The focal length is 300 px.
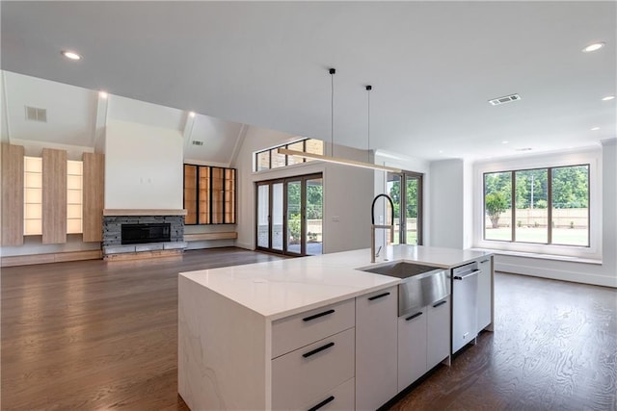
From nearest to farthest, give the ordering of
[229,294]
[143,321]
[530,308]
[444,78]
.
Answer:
[229,294], [444,78], [143,321], [530,308]

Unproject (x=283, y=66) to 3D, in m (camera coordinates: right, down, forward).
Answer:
(-0.22, -1.24, 2.67)

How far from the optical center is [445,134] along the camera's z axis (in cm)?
499

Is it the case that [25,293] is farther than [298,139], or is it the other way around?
[298,139]

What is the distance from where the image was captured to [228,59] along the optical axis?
2.53m

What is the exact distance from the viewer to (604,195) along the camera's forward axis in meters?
5.28

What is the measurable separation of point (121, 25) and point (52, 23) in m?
0.46

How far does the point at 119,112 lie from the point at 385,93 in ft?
23.5

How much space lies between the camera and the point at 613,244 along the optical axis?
522 centimetres

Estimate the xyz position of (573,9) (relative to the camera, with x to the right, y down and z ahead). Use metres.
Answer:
(1.68, -1.24, 1.88)

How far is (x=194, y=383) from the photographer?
1.86m

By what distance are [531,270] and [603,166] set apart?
2.31 metres

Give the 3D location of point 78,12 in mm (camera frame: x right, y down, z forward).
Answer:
(-1486, -1253, 1925)

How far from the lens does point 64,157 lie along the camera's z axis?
7.10m

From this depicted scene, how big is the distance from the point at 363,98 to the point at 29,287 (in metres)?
5.98

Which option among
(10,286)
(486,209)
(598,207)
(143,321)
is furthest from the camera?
(486,209)

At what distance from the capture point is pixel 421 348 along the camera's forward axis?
7.33 ft

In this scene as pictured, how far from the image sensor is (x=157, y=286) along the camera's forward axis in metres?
5.01

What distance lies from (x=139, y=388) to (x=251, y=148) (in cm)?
806

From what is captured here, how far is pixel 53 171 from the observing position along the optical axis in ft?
22.9

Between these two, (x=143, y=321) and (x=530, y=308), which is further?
(x=530, y=308)

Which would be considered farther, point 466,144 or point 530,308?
point 466,144

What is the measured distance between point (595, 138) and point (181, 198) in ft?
30.9
